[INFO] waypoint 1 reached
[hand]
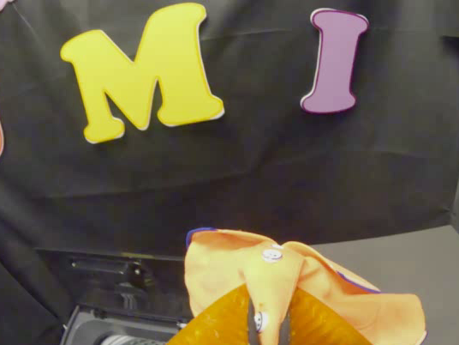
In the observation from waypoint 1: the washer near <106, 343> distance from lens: 49 centimeters.
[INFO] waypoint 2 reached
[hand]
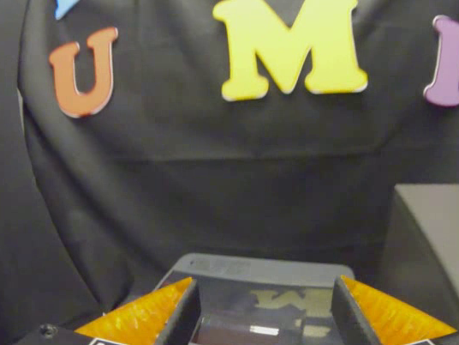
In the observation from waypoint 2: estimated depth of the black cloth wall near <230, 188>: 76 centimeters.
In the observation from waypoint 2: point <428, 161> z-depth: 61 centimeters.
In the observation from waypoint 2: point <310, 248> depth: 76 centimeters.
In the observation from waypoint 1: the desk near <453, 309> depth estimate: 35 centimeters.
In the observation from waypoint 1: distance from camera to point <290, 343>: 8 centimeters.
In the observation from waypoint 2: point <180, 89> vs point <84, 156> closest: Point <180, 89>.
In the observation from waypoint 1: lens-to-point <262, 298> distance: 12 centimeters.
